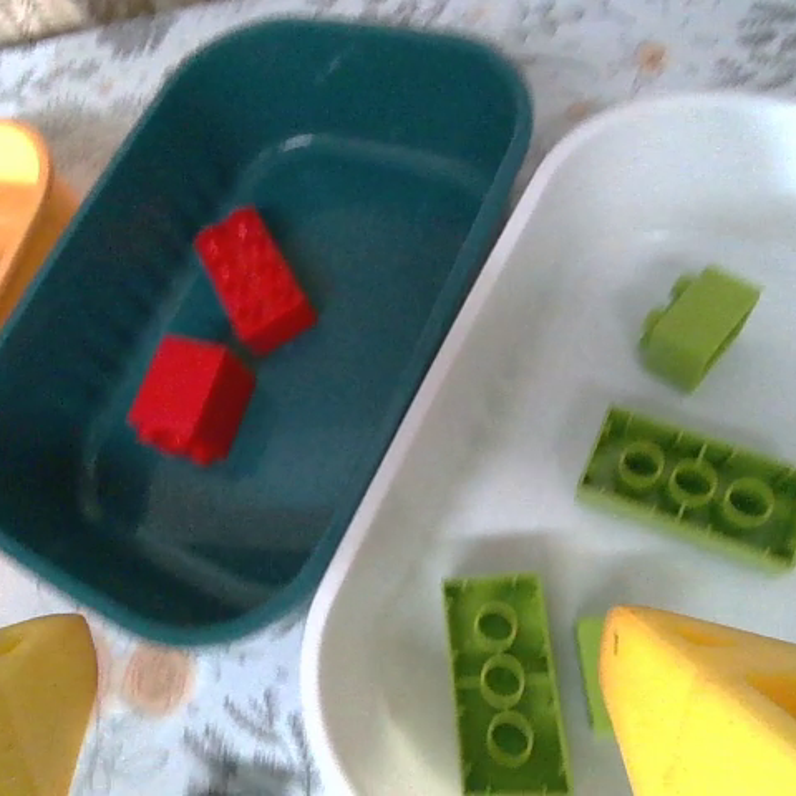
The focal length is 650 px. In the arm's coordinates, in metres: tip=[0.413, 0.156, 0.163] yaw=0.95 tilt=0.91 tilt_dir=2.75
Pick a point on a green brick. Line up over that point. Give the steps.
Green brick: pixel (727, 498)
Spot straight below the gripper: (458, 671)
Offset right in the picture ≈ 0.088 m
Offset up in the picture ≈ 0.048 m
Picture right, in the arm's axes = (cos(yaw), sin(yaw)) = (cos(0.95), sin(0.95)) = (0.582, 0.813)
Picture up, in the arm's axes = (-sin(yaw), cos(yaw)) = (-0.813, 0.582)
Move = offset right × picture right + offset up × picture up = 0.088 × (0.582, 0.813) + 0.048 × (-0.813, 0.582) = (0.012, 0.099) m
Target = tip + move = (0.413, 0.156) + (0.012, 0.099) = (0.425, 0.255) m
Length of the move = √(0.012² + 0.099²) = 0.100 m
Lined up before the move (within 0.02 m)? 0.100 ≥ 0.02, so no
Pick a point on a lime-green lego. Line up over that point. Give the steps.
Lime-green lego: pixel (509, 722)
Spot straight below the gripper: (458, 671)
Offset right in the picture ≈ 0.014 m
Offset up in the picture ≈ -0.015 m
Picture right, in the arm's axes = (cos(yaw), sin(yaw)) = (cos(0.95), sin(0.95)) = (0.582, 0.813)
Picture up, in the arm's axes = (-sin(yaw), cos(yaw)) = (-0.813, 0.582)
Move = offset right × picture right + offset up × picture up = 0.014 × (0.582, 0.813) + (-0.015) × (-0.813, 0.582) = (0.020, 0.003) m
Target = tip + move = (0.413, 0.156) + (0.020, 0.003) = (0.433, 0.159) m
Length of the move = √(0.020² + 0.003²) = 0.02022 m
Lined up before the move (within 0.02 m)? 0.02022 ≥ 0.02, so no
